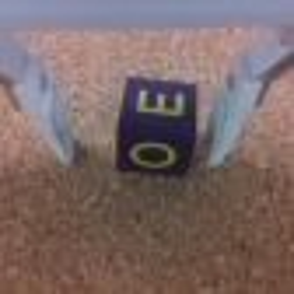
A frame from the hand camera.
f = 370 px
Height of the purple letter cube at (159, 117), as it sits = 34 mm.
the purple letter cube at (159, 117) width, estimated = 33 mm.
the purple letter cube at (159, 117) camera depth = 167 mm.
